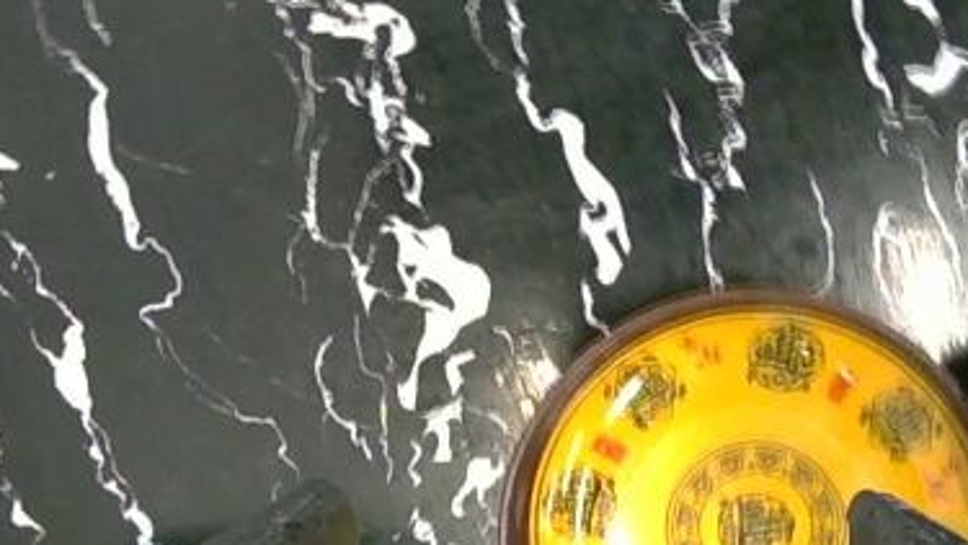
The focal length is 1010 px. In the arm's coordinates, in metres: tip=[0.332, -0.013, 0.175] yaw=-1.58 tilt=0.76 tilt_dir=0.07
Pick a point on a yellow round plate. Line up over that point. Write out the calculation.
Yellow round plate: pixel (693, 468)
Spot straight below the gripper: (645, 387)
Gap right in the picture ≈ 0.015 m
Gap up in the picture ≈ -0.025 m
Picture right, in the arm's axes = (cos(yaw), sin(yaw)) = (cos(-1.58), sin(-1.58)) = (-0.009, -1.000)
Picture up, in the arm's axes = (-sin(yaw), cos(yaw)) = (1.000, -0.009)
Move = gap right × picture right + gap up × picture up = 0.015 × (-0.009, -1.000) + (-0.025) × (1.000, -0.009) = (-0.025, -0.015) m
Goal = tip + move = (0.332, -0.013) + (-0.025, -0.015) = (0.307, -0.028) m
Distance to move = √((-0.025)² + (-0.015)²) = 0.029 m
Lined up to begin with (within 0.02 m)? 0.029 ≥ 0.02, so no
